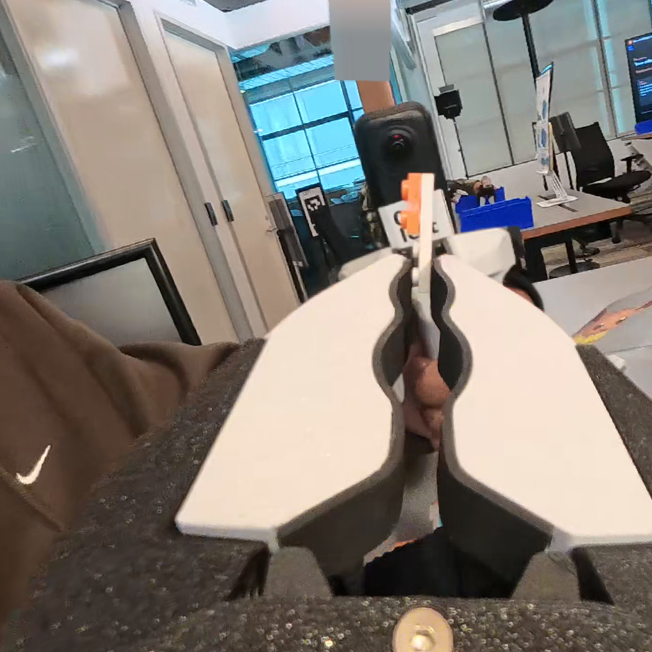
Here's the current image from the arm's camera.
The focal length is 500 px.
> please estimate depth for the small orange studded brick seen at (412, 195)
about 15.2 centimeters
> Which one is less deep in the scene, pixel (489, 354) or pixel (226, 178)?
pixel (489, 354)
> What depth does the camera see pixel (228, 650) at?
about 5.4 centimeters
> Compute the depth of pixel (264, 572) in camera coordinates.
about 6.5 centimeters
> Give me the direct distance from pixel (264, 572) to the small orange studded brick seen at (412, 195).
about 11.7 centimeters
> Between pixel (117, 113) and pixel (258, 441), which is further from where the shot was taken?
pixel (117, 113)
